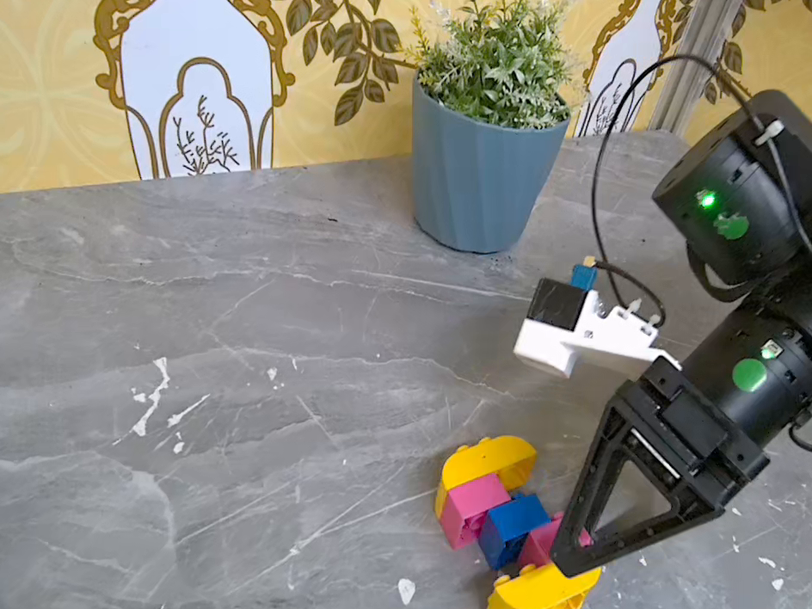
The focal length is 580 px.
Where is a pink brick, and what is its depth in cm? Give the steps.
Pixel: (468, 503)
Edge pixels: (442, 526), (506, 492)
Span in pixels = sqrt((506 - 442)^2 + (526 - 492)^2) = 72 px
Physical span: about 4.1 cm
Distance = focal length * physical span / span in pixels = 580 * 4.1 / 72 = 33.0 cm
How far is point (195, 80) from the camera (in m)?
0.51
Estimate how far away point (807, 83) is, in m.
0.75
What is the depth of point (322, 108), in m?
0.59
